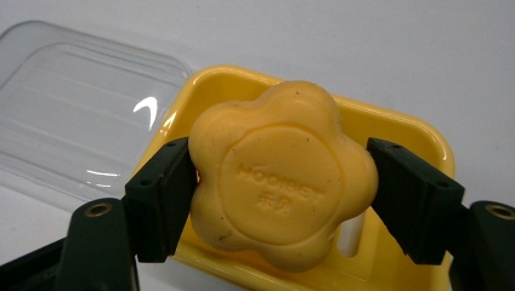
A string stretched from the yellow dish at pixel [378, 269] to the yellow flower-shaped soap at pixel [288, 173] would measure 8.3 cm.
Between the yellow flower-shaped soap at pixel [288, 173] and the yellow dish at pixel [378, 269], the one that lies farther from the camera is the yellow dish.
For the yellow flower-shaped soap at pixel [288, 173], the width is 5.1 cm.
